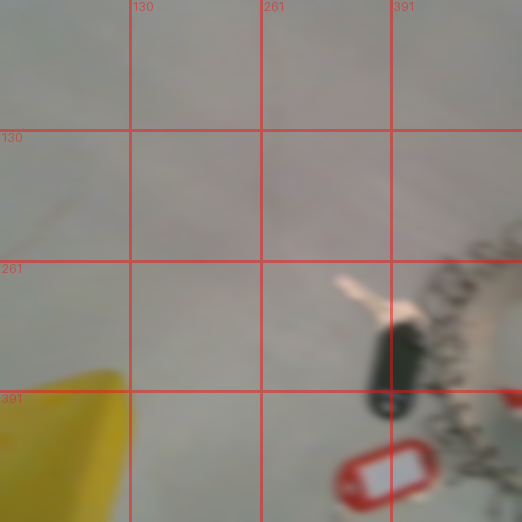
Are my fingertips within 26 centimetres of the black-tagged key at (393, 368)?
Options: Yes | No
Yes
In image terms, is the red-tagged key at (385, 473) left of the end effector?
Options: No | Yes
No
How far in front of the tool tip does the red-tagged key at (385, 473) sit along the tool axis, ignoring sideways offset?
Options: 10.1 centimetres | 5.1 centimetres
10.1 centimetres
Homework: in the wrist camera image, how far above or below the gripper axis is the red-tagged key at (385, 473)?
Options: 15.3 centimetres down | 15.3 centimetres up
15.3 centimetres down
